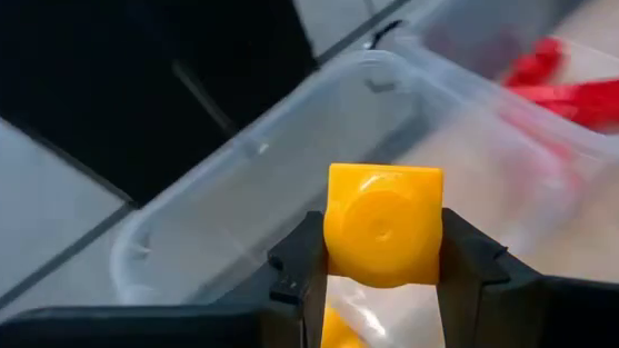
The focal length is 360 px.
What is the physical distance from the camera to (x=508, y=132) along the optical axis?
20.8 centimetres

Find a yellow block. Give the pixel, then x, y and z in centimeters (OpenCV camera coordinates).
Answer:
[381, 225], at (1.7, 1.2, 8.6)

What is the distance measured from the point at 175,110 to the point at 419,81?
3.966ft

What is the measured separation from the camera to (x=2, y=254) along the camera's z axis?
6.078 feet

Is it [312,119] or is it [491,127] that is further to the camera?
[312,119]

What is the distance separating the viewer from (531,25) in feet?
1.299

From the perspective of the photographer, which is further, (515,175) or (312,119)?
(515,175)

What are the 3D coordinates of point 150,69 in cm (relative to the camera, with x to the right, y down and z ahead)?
(-50.6, -33.3, 116.4)

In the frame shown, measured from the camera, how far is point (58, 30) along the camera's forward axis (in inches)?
38.43

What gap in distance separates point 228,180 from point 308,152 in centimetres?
7.5

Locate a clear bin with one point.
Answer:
(245,210)

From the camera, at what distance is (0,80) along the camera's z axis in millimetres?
1015

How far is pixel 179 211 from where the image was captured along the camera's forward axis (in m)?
0.278

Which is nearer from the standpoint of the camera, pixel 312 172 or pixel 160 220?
pixel 160 220

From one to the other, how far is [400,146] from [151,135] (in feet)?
3.872

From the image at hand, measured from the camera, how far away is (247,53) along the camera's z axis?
4.389ft

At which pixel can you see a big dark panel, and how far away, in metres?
[111, 60], 1.092 metres

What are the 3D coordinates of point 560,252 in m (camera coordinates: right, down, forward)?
(0.218, 0.068, 0.300)

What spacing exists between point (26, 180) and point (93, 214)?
2.042ft

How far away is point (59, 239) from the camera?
179.2 centimetres
